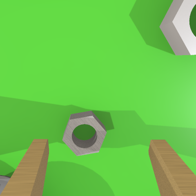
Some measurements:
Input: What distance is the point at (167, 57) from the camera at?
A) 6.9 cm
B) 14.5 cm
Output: B
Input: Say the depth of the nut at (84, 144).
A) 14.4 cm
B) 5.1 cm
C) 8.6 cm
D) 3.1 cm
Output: A
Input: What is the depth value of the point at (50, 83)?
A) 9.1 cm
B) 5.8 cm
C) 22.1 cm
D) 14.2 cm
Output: D
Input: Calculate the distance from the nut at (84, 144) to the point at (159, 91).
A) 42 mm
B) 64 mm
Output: B
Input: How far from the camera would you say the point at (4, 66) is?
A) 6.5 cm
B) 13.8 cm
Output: B
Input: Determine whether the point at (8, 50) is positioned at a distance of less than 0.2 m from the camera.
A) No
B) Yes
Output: B
